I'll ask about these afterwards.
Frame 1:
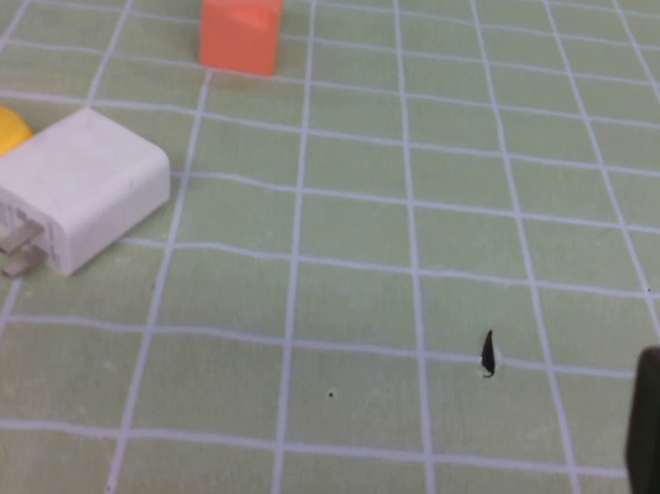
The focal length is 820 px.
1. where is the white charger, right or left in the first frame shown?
Left.
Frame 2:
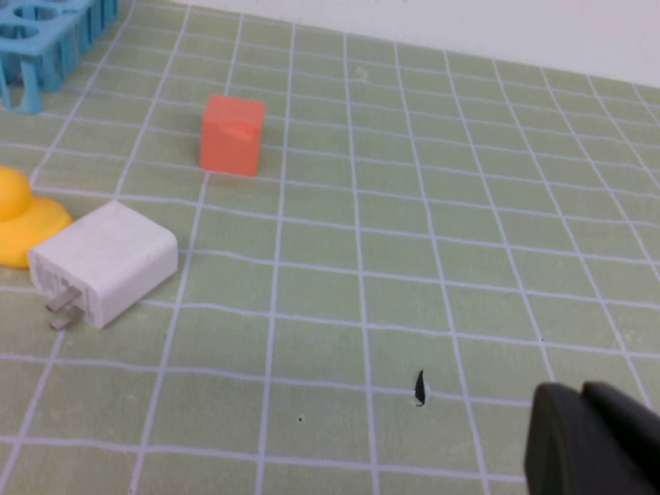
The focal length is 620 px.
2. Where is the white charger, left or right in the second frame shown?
Left.
